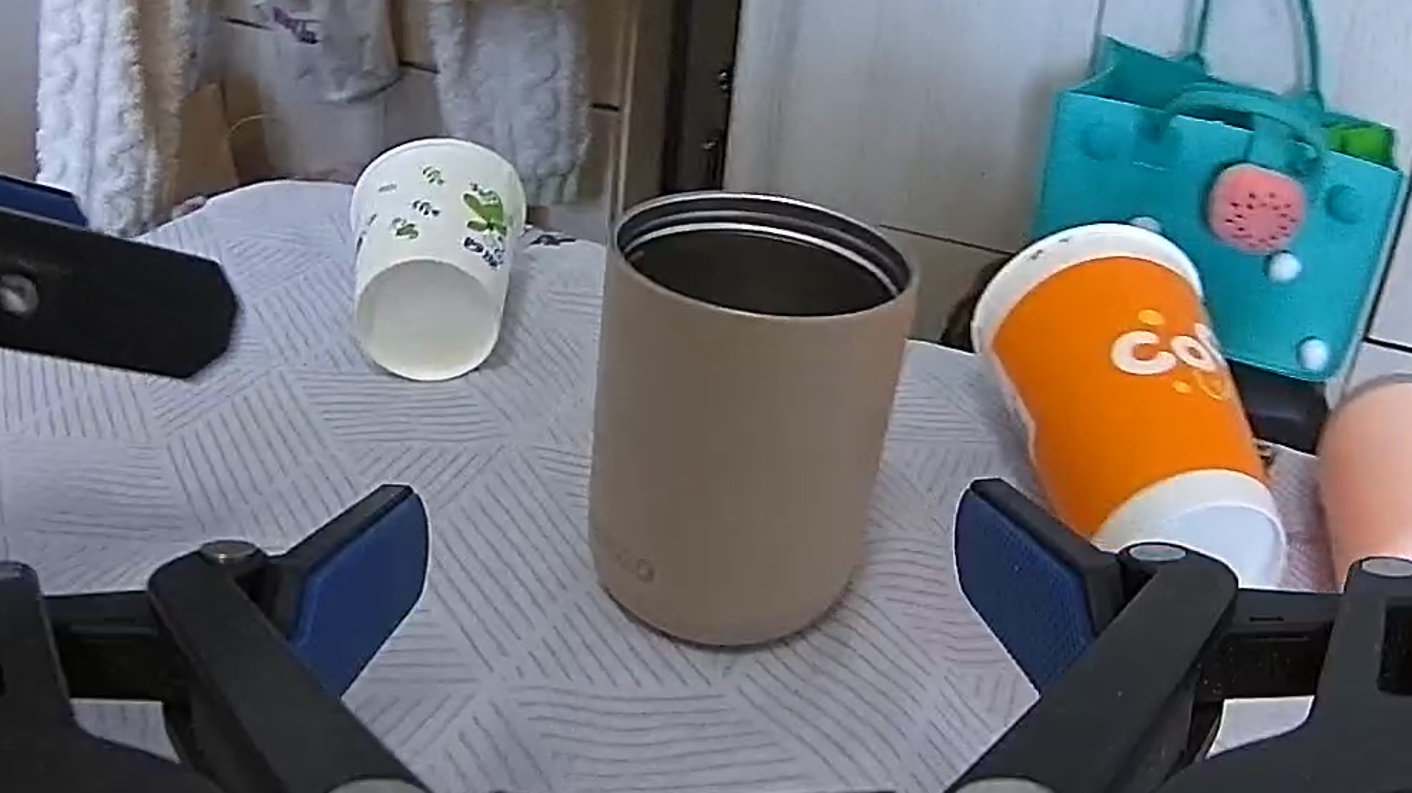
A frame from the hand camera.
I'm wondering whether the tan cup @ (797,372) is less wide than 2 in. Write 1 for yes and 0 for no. 0
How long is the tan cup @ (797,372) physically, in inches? approximately 4.6 in
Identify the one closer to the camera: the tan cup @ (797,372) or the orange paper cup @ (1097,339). the tan cup
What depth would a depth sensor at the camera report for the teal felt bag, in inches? approximately 28.1 in
